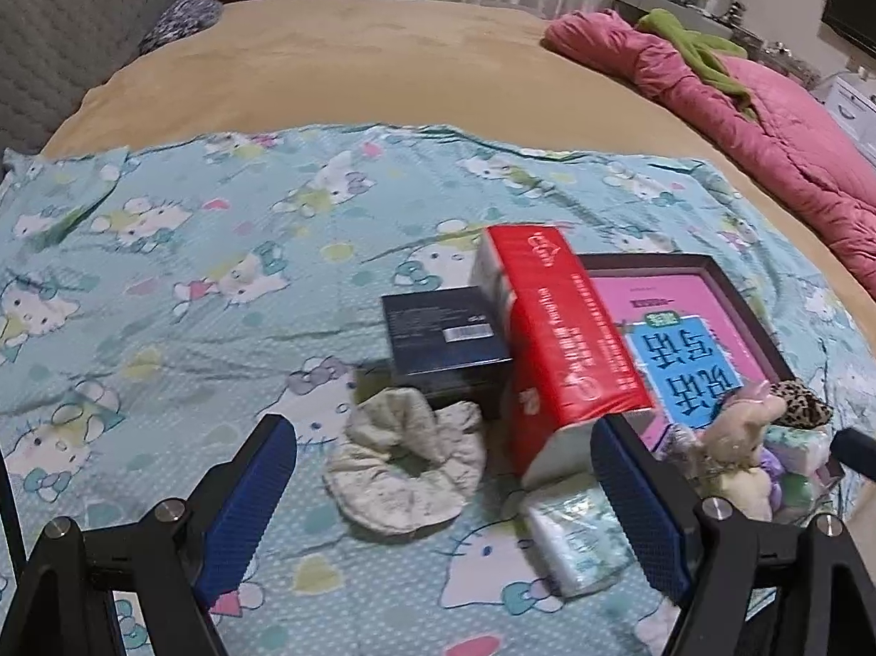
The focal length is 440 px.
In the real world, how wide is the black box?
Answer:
7.3 cm
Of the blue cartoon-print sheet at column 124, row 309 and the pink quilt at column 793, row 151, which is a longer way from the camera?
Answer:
the pink quilt
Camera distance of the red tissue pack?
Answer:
24.3 cm
